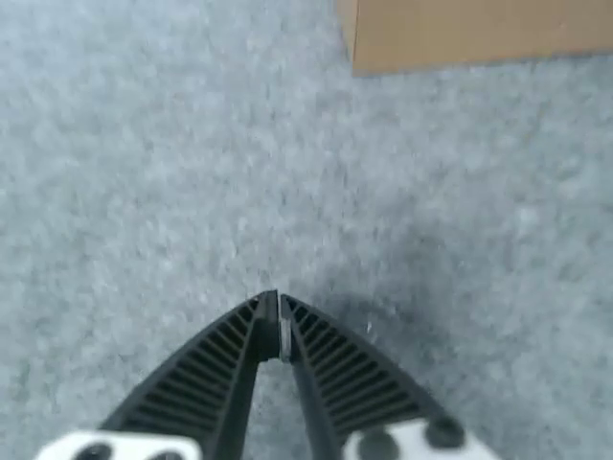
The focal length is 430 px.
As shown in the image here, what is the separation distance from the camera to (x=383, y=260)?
0.555ft

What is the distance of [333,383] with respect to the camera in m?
0.090

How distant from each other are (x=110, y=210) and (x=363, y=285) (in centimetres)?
10.5

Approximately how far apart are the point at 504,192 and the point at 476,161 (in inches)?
0.67

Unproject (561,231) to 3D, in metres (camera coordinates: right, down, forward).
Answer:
(0.107, 0.001, 0.177)

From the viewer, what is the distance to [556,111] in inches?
7.68

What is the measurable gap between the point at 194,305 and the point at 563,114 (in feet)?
0.587

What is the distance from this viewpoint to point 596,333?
16.5cm

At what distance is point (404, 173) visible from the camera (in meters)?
0.181

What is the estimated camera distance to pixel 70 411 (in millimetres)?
150

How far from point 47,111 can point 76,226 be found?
0.058 metres

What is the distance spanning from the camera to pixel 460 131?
18.9 centimetres

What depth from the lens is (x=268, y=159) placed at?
183 mm

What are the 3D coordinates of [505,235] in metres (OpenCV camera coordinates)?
(0.083, 0.003, 0.175)

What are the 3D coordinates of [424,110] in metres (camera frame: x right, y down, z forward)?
(0.055, -0.051, 0.192)

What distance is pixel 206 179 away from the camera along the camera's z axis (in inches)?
7.09

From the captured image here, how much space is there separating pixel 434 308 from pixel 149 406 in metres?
0.114

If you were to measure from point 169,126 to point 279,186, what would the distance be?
0.057 meters
